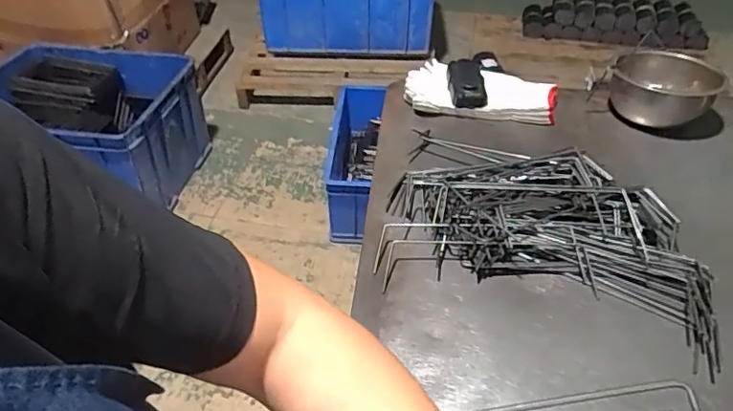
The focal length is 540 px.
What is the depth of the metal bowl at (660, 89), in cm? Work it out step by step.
Edge pixels: (609, 84), (726, 84)
Actual span ≈ 16.9 cm
Apparent span = 726 − 609 = 117 px
Depth = focal length × actual span ÷ apparent span = 540 × 16.9 ÷ 117 = 78.0 cm
